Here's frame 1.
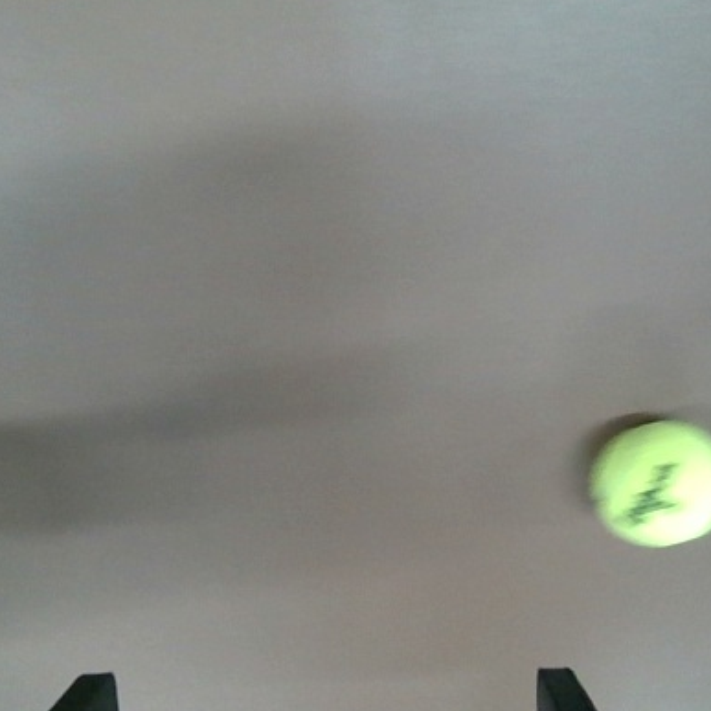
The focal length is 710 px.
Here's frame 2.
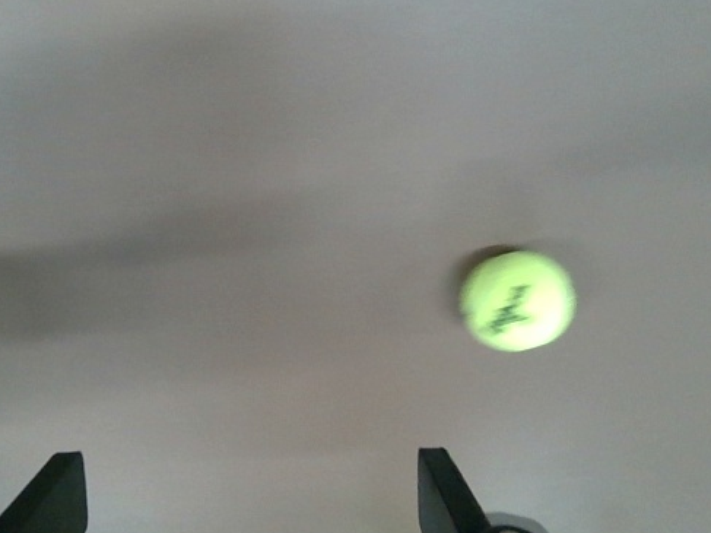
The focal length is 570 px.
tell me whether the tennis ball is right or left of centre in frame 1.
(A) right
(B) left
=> (A)
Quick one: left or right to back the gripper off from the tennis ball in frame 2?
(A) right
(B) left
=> (B)
